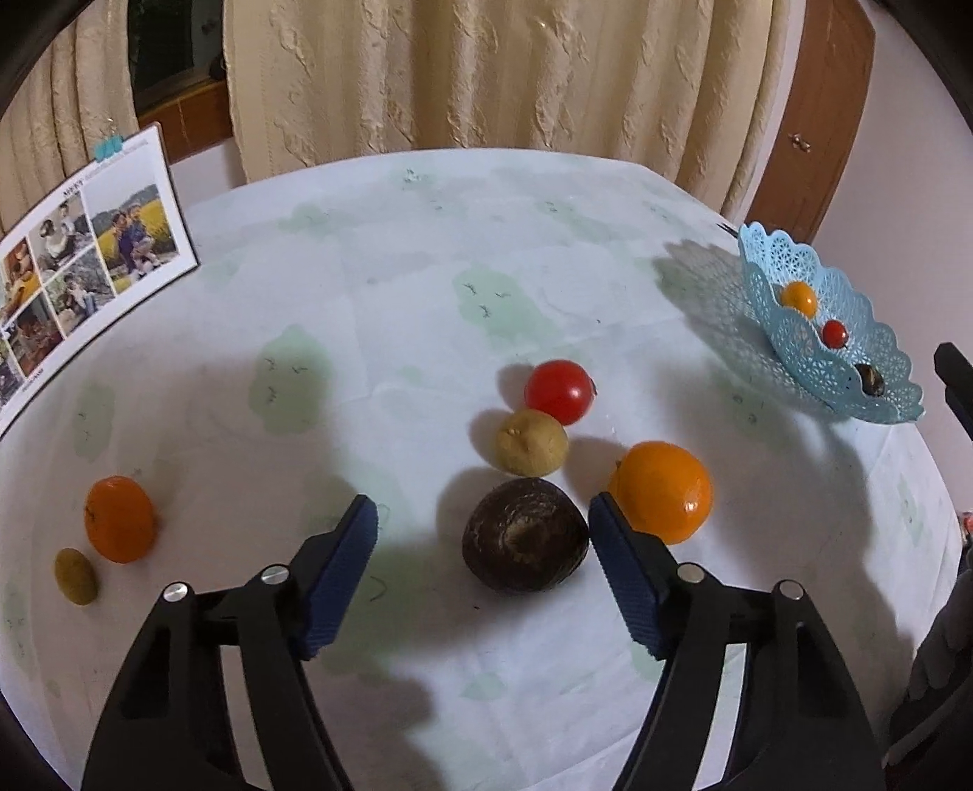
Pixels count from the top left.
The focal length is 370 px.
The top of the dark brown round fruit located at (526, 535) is 0.023m above the table.
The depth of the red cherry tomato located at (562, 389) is 0.148m.
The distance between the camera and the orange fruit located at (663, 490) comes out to 0.115m.
